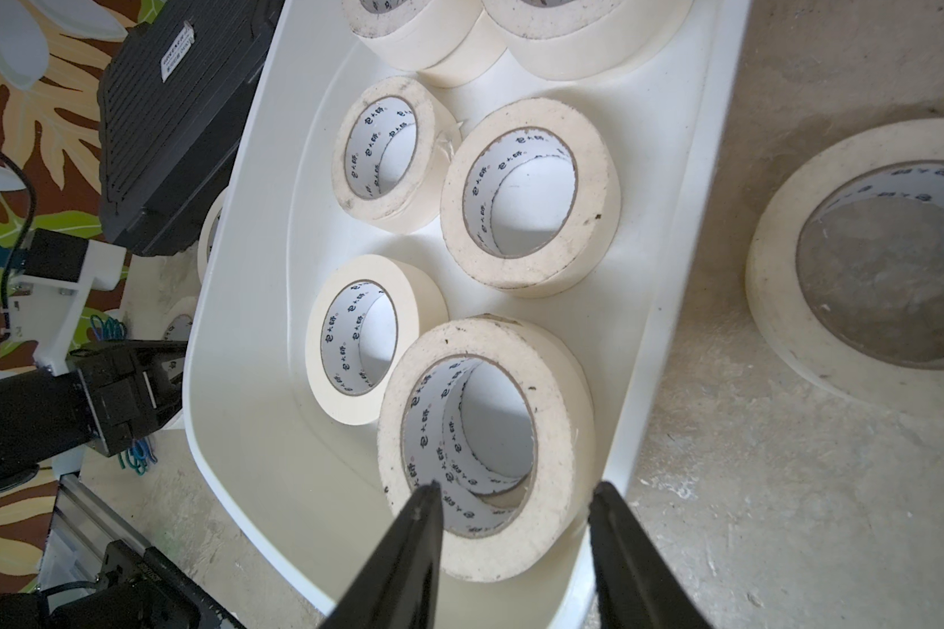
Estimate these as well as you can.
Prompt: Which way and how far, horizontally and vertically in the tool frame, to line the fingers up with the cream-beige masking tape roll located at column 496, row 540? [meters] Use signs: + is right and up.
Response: (-0.007, -0.086)

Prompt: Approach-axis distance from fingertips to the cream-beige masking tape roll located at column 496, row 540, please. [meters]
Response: 0.046

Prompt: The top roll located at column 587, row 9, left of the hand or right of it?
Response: right

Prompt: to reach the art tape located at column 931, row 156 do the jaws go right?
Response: Yes

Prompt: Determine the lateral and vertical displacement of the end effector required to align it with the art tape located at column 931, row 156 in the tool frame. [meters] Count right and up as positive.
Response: (0.173, 0.062)

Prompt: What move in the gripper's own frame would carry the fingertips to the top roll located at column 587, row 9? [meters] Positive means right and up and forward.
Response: (0.038, 0.119, 0.175)

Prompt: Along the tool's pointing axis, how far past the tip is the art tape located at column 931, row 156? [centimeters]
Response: 10.3

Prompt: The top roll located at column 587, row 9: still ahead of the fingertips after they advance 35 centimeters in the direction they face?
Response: No

